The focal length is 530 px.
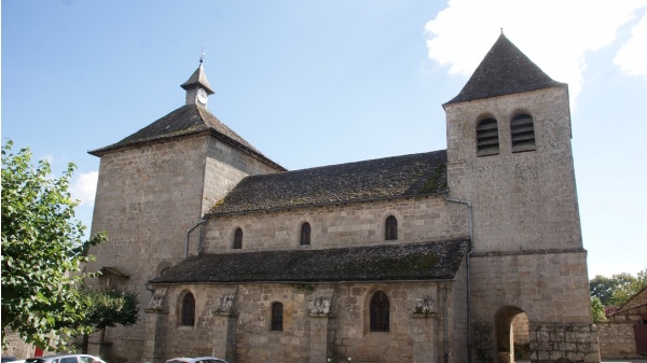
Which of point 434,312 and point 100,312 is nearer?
point 434,312

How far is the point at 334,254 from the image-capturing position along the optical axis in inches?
829

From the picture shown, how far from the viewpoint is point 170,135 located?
2695cm

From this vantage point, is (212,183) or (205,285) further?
(212,183)

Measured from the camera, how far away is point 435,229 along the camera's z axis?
791 inches

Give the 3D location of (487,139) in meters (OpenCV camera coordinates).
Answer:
(6.43, -1.65, 20.66)

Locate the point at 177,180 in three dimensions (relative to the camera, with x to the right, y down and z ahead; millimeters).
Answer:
(-7287, -54, 26328)

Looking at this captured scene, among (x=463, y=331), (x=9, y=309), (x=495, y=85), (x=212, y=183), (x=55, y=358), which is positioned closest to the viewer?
(x=9, y=309)

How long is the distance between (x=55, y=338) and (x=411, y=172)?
50.3 ft

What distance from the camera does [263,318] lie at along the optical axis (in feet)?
66.0

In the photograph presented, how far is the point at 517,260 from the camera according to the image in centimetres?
1852

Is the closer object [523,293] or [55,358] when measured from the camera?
[55,358]

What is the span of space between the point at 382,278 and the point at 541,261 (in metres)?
5.53

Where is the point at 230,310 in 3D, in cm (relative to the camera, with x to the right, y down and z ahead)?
(-357, 496, 2022)

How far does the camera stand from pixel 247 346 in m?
20.2

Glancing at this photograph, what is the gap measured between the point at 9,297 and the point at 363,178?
1557 centimetres

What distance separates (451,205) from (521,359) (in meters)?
10.8

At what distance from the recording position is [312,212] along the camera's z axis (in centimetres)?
2269

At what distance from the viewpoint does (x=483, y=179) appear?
65.7 feet

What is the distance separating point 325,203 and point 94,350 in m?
12.9

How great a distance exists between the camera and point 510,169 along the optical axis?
19750 mm

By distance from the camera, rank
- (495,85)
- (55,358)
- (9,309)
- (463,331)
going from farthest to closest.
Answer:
(495,85) → (463,331) → (55,358) → (9,309)

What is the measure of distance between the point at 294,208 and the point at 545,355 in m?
11.2
